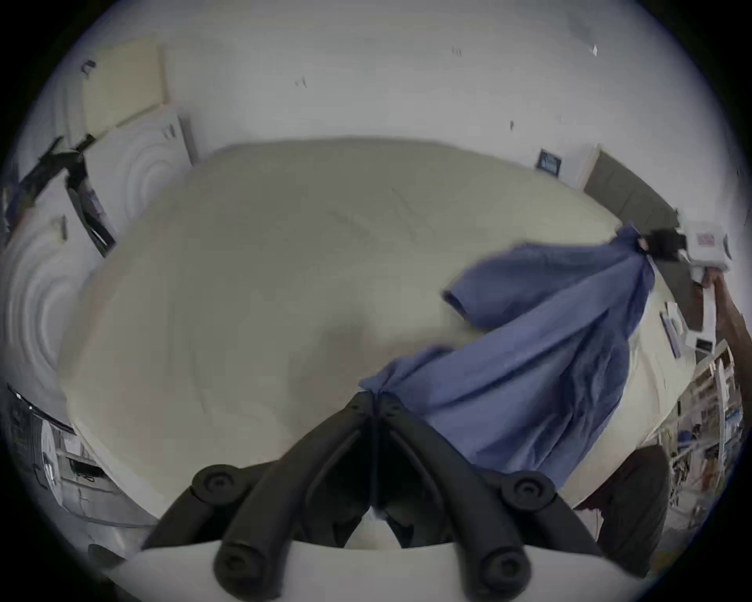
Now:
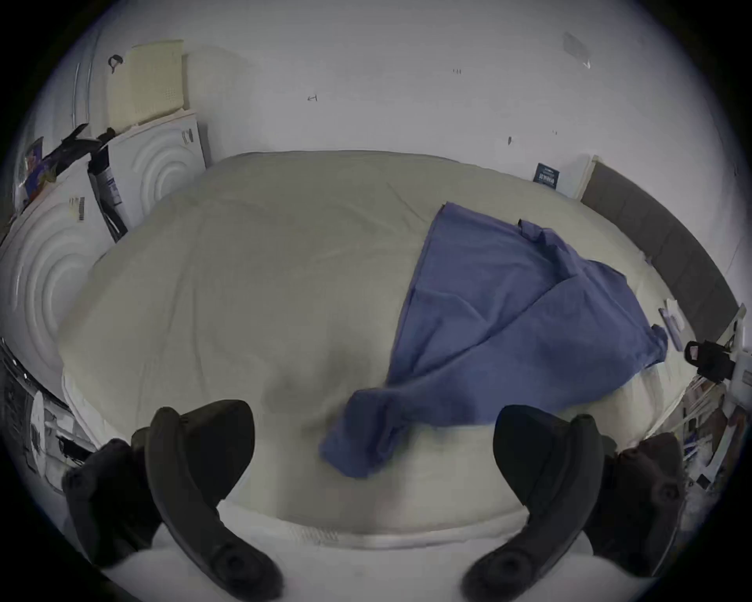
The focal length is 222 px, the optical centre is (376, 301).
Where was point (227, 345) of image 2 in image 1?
[232, 397]
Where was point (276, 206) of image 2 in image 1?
[266, 215]
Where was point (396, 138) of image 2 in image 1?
[392, 124]
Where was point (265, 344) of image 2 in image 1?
[272, 397]
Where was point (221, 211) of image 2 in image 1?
[207, 222]
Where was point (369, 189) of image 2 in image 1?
[367, 190]
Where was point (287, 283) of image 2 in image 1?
[286, 321]
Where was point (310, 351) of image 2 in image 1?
[320, 404]
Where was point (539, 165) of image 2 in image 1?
[542, 151]
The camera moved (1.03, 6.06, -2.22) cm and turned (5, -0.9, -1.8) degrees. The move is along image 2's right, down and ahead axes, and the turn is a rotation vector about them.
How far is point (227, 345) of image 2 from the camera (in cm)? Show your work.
In image 1: (232, 397)
Lens distortion: too large to triangulate
Estimated depth ≈ 19.2 cm
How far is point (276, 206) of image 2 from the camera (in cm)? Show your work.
In image 1: (266, 215)
Lens distortion: too large to triangulate
Estimated depth ≈ 39.0 cm
